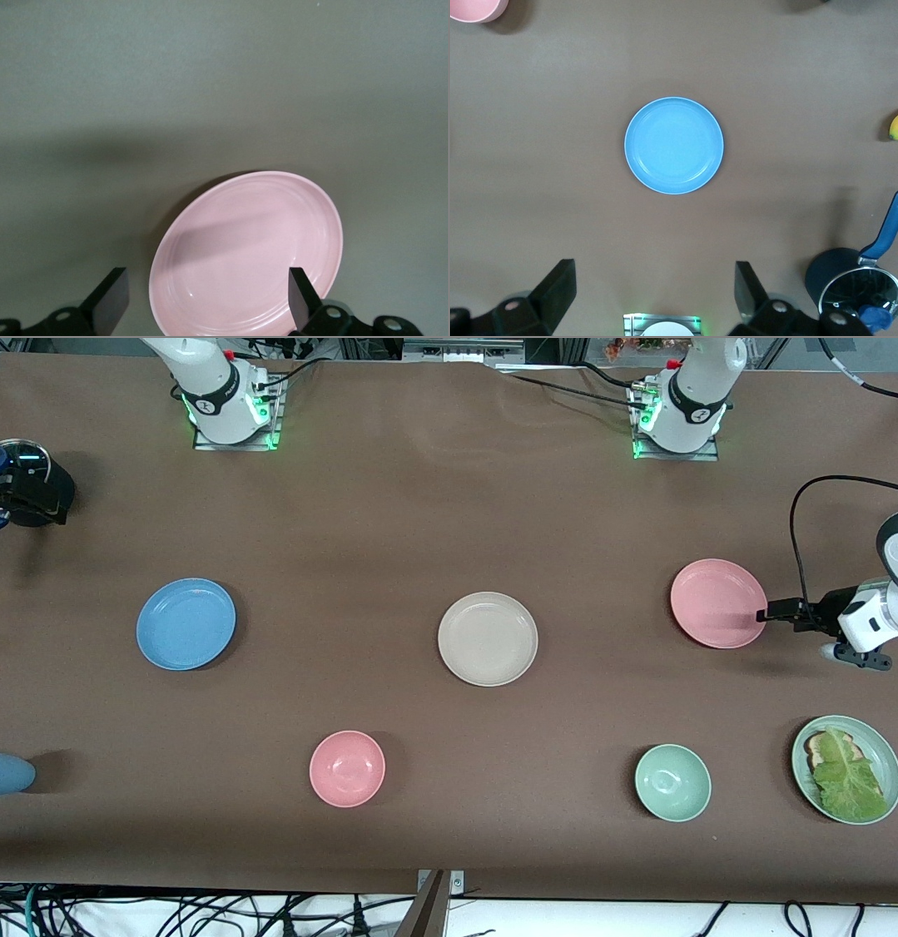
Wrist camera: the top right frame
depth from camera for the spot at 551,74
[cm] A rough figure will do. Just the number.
54
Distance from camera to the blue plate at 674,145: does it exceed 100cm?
No.
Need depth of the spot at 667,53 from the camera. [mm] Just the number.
525
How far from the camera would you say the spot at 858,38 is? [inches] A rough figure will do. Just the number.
20
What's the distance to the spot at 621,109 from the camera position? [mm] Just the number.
554
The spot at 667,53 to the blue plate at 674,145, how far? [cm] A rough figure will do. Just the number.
18
